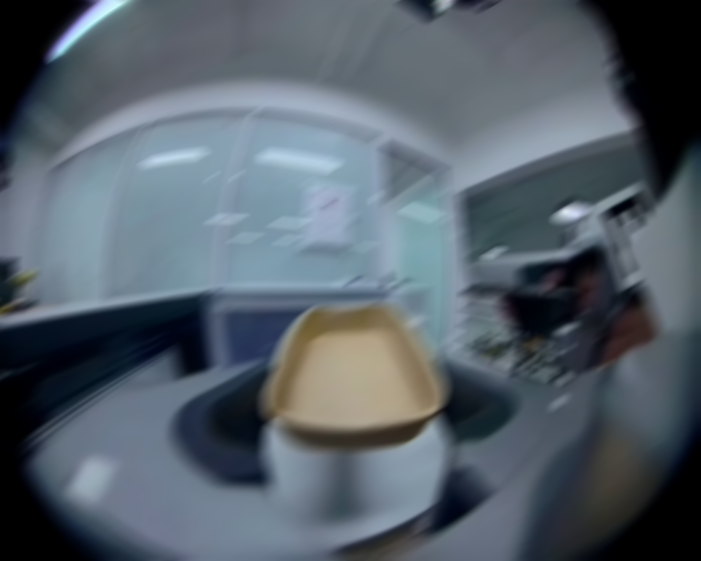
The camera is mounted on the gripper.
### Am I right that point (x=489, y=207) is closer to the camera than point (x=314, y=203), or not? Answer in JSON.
{"value": false}

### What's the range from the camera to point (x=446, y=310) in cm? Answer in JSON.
{"value_cm": 159.5}

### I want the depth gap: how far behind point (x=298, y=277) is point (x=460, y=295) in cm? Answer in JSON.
{"value_cm": 57.7}

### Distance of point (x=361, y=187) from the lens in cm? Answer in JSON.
{"value_cm": 115.7}

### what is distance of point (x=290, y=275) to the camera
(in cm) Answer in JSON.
{"value_cm": 99.4}

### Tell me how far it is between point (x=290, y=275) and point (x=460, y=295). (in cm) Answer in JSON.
{"value_cm": 167.5}

